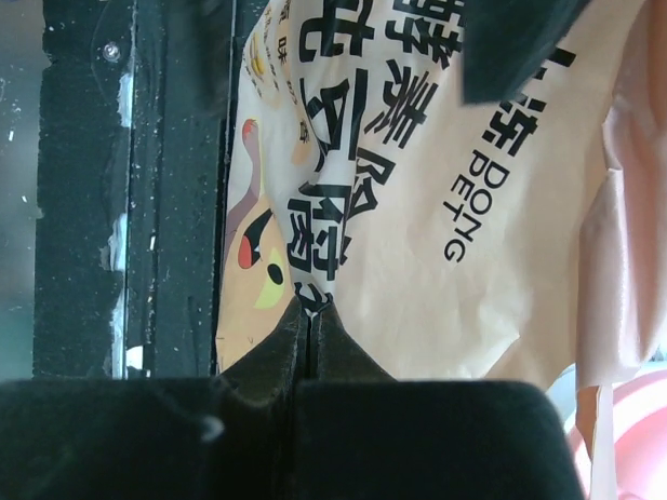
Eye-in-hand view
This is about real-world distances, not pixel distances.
### Compute the norm of the vector from pixel (x=152, y=350) to pixel (x=304, y=320). Tell me briefly.
About 21.0 centimetres.

### Now find how far pixel (x=152, y=10) is from pixel (x=434, y=330). Tell me briefly.
roughly 28.3 centimetres

### Can you tell how far pixel (x=152, y=88) is from the camera? Tell me briefly.
I'd say 28.5 centimetres.

### please estimate depth for pixel (x=214, y=329)
Tell me briefly.
About 29.2 centimetres.

